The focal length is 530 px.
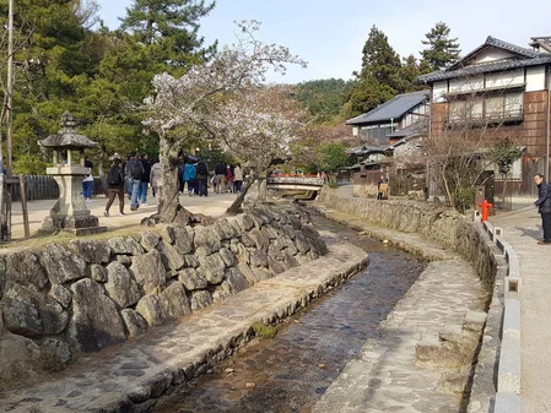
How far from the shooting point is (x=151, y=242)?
981 cm

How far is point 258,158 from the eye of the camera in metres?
15.7

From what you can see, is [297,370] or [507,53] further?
[507,53]

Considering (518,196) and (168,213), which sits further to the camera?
(518,196)

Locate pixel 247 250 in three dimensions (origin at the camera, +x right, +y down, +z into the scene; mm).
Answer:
(-683, 1070, 12910)

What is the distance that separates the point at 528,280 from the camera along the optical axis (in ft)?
31.4

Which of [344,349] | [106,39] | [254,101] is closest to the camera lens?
[344,349]

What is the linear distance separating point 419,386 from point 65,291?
16.0 ft

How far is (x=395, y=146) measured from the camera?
36.5 meters

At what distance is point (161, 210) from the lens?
1173 cm

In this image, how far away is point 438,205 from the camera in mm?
23412

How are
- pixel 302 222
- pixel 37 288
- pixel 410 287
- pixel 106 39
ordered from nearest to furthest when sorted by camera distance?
pixel 37 288
pixel 410 287
pixel 302 222
pixel 106 39

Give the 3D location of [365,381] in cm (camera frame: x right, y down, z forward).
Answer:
(113, 222, 672)

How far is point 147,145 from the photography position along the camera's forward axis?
1063 inches

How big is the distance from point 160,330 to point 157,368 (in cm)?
156

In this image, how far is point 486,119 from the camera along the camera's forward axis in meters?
27.7

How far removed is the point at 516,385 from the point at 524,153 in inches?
1074

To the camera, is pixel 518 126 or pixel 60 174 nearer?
pixel 60 174

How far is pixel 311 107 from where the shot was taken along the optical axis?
217 feet

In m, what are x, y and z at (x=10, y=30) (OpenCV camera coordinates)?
(-4.21, -2.81, 8.49)

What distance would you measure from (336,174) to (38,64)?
93.1 feet

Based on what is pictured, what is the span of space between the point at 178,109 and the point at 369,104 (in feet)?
143

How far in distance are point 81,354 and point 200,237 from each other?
446 cm
